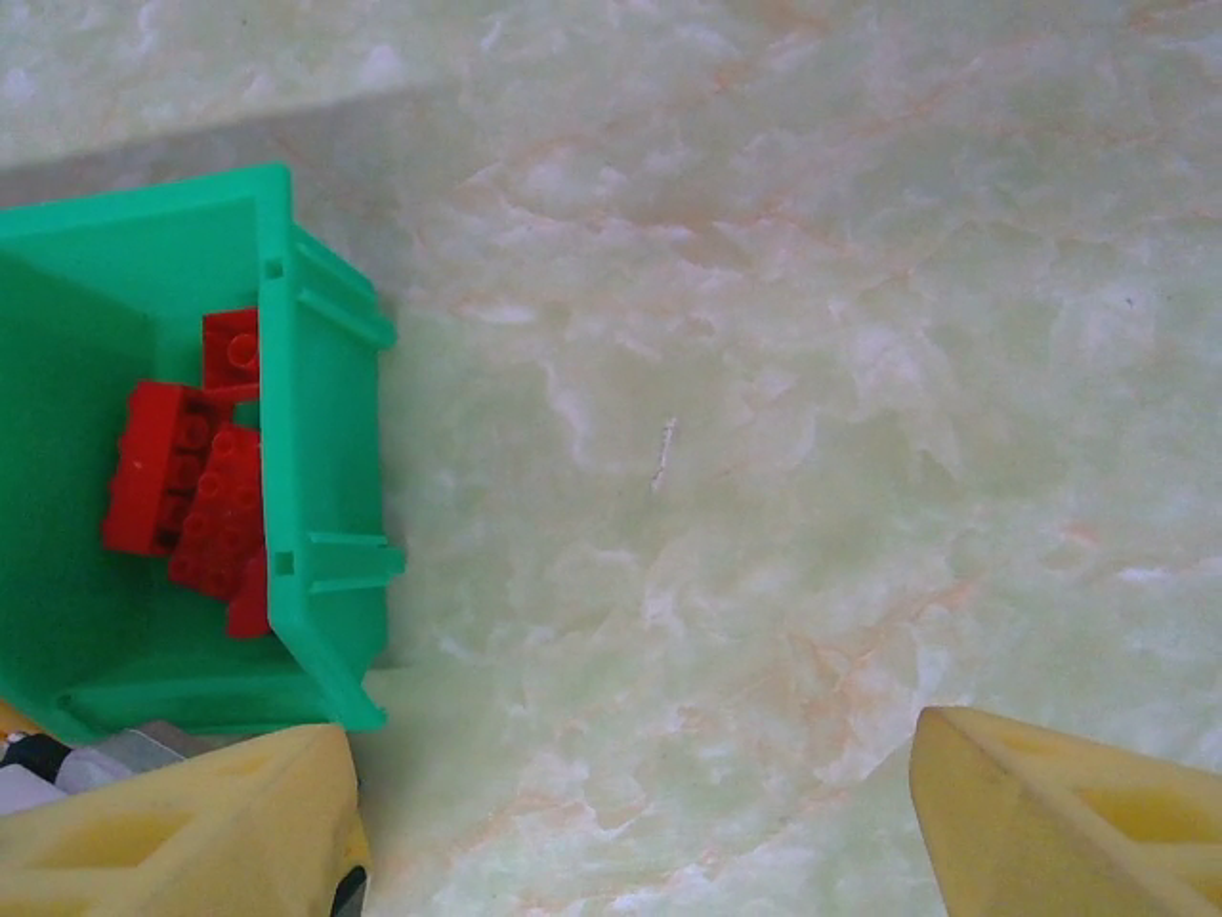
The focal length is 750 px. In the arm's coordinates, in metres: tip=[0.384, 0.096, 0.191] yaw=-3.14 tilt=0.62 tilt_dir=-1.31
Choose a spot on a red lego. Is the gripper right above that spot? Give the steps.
Red lego: pixel (172, 419)
Going straight down, the gripper lands at: (717, 642)
Offset right in the image ≈ -0.194 m
Offset up in the image ≈ 0.084 m
Image right, in the arm's axes = (cos(yaw), sin(yaw)) = (cos(-3.14), sin(-3.14)) = (-1.000, -0.002)
Image up, in the arm's axes = (-sin(yaw), cos(yaw)) = (0.002, -1.000)
Move = offset right * image right + offset up * image up = -0.194 * (-1.000, -0.002) + 0.084 * (0.002, -1.000) = (0.194, -0.084) m
Target = tip + move = (0.384, 0.096) + (0.194, -0.084) = (0.578, 0.012) m
Distance to move = sqrt(0.194^2 + (-0.084)^2) = 0.211 m
Lined up (within 0.02 m)? 0.211 >= 0.02, so no
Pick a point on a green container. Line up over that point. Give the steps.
Green container: pixel (111, 277)
Going straight down, the gripper lands at: (717, 642)
Offset right in the image ≈ -0.215 m
Offset up in the image ≈ 0.137 m
Image right, in the arm's axes = (cos(yaw), sin(yaw)) = (cos(-3.14), sin(-3.14)) = (-1.000, -0.002)
Image up, in the arm's axes = (-sin(yaw), cos(yaw)) = (0.002, -1.000)
Move = offset right * image right + offset up * image up = -0.215 * (-1.000, -0.002) + 0.137 * (0.002, -1.000) = (0.215, -0.137) m
Target = tip + move = (0.384, 0.096) + (0.215, -0.137) = (0.599, -0.041) m
Distance to move = sqrt(0.215^2 + (-0.137)^2) = 0.255 m
Lined up before the move (within 0.02 m)? 0.255 >= 0.02, so no
